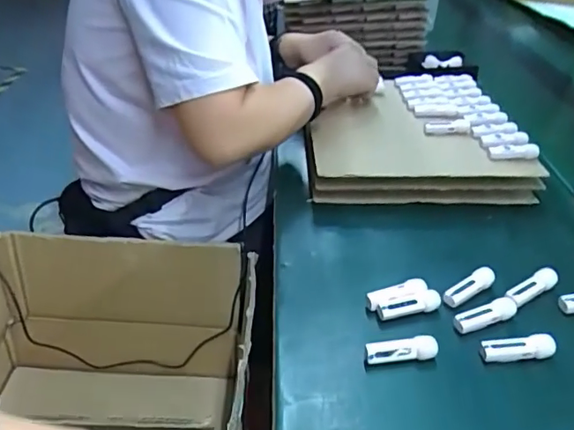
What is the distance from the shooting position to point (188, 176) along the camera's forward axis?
2.509 ft

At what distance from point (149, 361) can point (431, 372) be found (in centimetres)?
53.1

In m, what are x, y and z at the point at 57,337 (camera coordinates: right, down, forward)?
(-0.355, 0.190, 0.826)

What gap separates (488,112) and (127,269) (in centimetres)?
58.2

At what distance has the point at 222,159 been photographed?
661mm

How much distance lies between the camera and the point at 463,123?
0.78m

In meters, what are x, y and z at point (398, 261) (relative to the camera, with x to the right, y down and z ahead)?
(0.120, 0.050, 0.576)

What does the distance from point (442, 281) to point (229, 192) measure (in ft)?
1.23

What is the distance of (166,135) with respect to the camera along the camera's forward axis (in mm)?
708

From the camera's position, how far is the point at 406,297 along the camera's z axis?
1.713 feet

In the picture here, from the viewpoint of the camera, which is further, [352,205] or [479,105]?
[479,105]

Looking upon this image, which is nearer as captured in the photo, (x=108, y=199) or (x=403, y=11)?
(x=108, y=199)

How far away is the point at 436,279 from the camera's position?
0.55 metres

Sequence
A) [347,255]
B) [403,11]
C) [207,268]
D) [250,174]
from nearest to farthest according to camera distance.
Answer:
1. [347,255]
2. [207,268]
3. [250,174]
4. [403,11]

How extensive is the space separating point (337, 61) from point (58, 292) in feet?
1.74

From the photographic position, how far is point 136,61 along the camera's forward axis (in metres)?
0.65

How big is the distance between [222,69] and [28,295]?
464 millimetres

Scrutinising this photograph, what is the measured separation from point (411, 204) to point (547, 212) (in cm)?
17.4

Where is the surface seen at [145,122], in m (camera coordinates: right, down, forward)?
(-0.190, -0.124, 0.712)

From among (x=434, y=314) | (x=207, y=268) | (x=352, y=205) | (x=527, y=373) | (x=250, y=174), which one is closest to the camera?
(x=527, y=373)

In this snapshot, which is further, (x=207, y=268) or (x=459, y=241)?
(x=207, y=268)

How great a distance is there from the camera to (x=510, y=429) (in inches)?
16.48

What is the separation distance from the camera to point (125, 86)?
0.69 m
